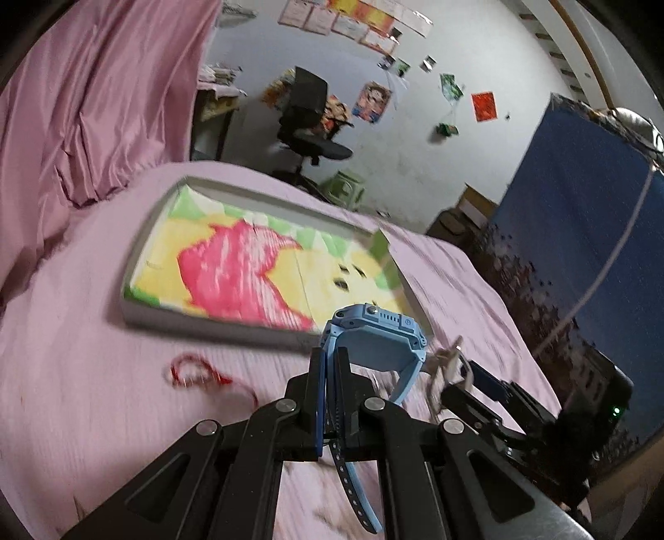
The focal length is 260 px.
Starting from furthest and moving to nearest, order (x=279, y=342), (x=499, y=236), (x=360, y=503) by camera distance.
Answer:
(x=499, y=236), (x=279, y=342), (x=360, y=503)

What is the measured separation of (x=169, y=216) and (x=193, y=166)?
0.902ft

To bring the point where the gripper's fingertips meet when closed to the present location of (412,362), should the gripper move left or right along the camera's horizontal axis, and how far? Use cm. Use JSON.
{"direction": "right", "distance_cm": 4.7}

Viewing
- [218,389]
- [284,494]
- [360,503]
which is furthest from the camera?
[218,389]

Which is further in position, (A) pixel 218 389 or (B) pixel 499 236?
(B) pixel 499 236

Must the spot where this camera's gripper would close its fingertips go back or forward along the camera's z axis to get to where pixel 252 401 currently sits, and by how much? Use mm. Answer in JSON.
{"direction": "forward", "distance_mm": 43}

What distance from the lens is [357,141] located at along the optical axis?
1.932 m

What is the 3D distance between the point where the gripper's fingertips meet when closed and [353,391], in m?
0.045

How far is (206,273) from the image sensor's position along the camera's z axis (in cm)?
25.2

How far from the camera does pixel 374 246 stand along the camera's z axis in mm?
454

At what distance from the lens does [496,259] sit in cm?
119.3

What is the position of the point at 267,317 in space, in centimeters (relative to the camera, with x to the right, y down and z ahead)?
(-6.0, 2.7, 25.0)

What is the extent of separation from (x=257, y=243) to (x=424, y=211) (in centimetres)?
259.7

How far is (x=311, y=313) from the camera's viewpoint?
0.285 m

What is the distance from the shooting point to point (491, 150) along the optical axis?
6.863 ft

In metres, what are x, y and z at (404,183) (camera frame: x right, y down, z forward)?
(0.750, -1.041, 2.278)

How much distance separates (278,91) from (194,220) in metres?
1.898

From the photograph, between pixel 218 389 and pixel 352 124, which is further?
pixel 352 124

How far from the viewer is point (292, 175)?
183.5 centimetres

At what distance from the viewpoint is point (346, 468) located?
9.1 centimetres

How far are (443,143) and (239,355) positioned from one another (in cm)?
262.9

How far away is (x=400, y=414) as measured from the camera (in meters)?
0.071

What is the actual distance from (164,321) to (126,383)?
0.194 feet

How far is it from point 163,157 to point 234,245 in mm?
703

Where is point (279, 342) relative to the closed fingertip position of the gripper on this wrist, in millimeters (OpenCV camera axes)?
(-42, 12, 89)

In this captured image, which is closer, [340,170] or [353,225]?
[353,225]

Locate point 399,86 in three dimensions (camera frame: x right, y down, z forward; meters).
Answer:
(0.613, -1.732, 1.603)
